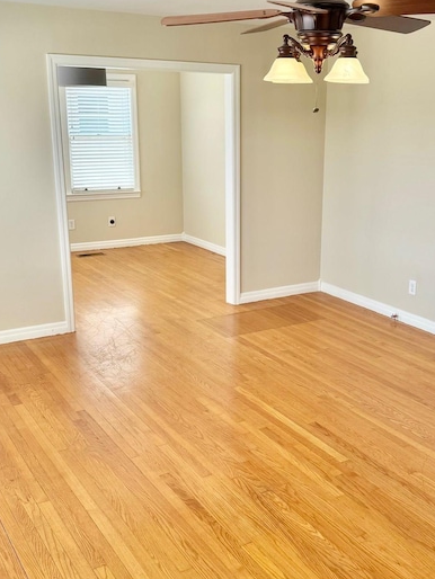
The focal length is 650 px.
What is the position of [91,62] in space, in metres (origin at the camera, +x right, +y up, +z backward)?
(-0.91, 1.66, -4.80)

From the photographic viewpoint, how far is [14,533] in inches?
109

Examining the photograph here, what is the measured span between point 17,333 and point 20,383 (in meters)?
0.81

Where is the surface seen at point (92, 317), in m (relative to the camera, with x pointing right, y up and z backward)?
(-1.04, -0.23, -5.55)

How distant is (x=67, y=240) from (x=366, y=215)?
250cm

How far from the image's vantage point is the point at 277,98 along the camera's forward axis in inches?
219

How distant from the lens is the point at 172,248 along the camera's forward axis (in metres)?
8.00

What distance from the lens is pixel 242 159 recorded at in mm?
5516

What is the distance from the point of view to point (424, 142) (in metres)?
4.84

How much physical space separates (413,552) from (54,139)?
12.0 feet

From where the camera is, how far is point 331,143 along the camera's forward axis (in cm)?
577

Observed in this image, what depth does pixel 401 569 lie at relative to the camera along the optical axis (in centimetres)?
247

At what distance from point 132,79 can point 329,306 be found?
3814mm

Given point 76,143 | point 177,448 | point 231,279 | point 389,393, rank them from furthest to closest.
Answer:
point 76,143 > point 231,279 > point 389,393 > point 177,448

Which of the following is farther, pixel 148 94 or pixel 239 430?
pixel 148 94

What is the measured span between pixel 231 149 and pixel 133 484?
127 inches

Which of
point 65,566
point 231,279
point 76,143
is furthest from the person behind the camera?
point 76,143

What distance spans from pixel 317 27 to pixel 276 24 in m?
0.51

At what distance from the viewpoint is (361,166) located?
216 inches

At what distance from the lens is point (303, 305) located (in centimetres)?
579

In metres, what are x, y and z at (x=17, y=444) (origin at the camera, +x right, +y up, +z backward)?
(-1.04, -0.81, -3.49)

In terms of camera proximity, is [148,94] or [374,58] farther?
[148,94]

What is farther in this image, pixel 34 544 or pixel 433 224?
pixel 433 224
